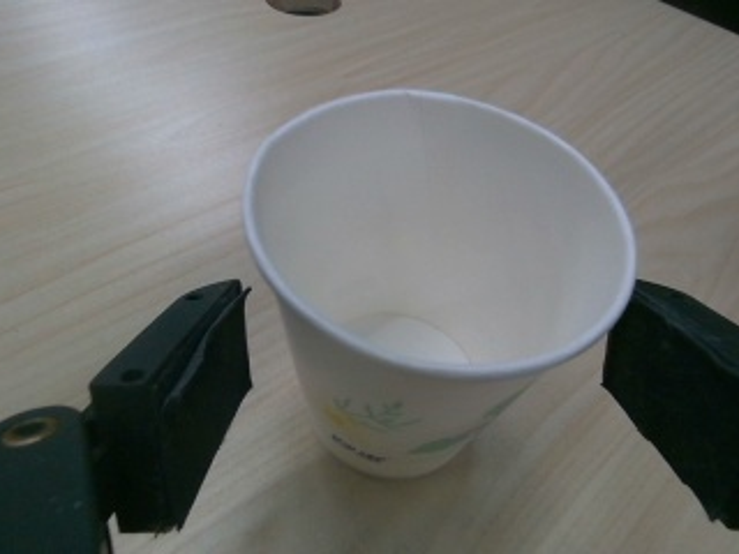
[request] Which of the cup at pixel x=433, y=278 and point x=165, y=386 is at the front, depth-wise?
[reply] point x=165, y=386
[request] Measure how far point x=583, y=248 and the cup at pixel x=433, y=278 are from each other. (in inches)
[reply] 2.1 inches
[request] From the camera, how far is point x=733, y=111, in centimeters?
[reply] 28.6 centimeters
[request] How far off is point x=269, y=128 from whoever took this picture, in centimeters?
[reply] 23.4 centimeters
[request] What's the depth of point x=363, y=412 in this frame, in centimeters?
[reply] 8.2 centimeters
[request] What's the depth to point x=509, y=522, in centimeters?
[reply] 13.4 centimeters
